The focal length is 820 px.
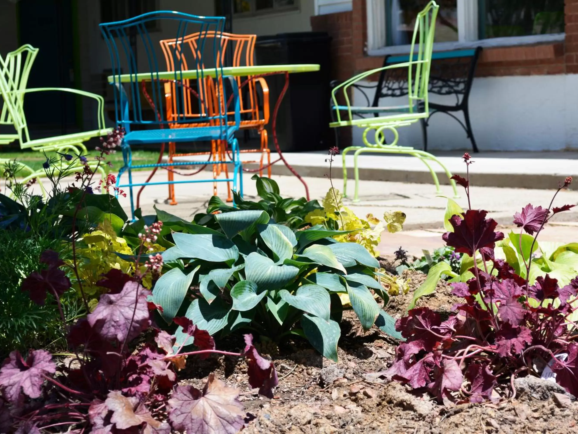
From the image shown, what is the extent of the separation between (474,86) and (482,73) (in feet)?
0.57

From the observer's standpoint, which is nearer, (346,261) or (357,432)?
(357,432)

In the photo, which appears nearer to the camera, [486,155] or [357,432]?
[357,432]

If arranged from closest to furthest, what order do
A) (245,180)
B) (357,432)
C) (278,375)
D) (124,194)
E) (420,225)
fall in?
1. (357,432)
2. (278,375)
3. (124,194)
4. (420,225)
5. (245,180)

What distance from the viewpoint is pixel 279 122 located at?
10.1 m

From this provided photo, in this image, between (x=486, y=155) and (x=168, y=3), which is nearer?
(x=486, y=155)

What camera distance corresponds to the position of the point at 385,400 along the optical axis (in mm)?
1813

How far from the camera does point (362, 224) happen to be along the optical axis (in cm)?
285

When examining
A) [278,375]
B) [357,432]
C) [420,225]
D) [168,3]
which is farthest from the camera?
[168,3]

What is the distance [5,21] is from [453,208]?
50.7ft

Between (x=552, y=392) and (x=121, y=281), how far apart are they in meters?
0.94

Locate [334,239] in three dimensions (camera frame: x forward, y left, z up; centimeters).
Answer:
(261, -15, -7)

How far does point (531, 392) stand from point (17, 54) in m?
4.94

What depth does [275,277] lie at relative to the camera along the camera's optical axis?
6.95ft

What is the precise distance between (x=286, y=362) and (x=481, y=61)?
24.1ft

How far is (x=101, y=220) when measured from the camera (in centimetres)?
256

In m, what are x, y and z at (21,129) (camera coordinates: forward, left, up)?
(4.92, 1.61, 0.52)

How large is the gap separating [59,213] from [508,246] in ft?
4.42

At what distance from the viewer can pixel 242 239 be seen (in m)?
2.38

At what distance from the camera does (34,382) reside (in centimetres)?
151

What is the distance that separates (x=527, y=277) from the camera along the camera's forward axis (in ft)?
6.46

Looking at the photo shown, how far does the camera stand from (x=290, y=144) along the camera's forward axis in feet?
32.7

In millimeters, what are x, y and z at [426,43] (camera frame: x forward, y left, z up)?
(5559, -930, 1171)
